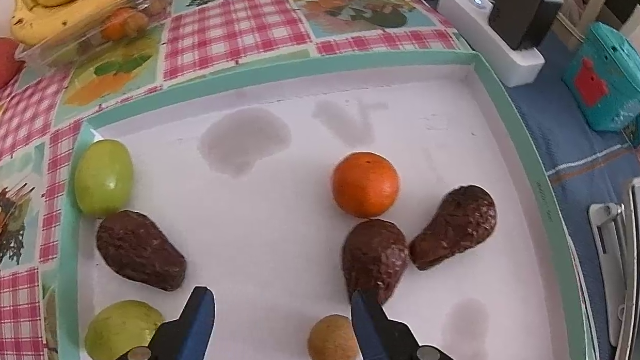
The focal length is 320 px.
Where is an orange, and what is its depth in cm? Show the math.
Pixel: (366, 181)
Edges: (331, 185), (399, 185)
Size in pixels = 399 − 331 = 68 px
Real size ≈ 3.4 cm
Depth = focal length × real size / size in pixels = 320 × 3.4 / 68 = 16.0 cm
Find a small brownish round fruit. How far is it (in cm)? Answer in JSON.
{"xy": [332, 341], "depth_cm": 13.2}
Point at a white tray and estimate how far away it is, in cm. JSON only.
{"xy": [260, 232], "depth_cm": 17.5}
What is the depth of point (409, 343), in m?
0.079
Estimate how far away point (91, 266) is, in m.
0.178
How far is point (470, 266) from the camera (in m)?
0.154
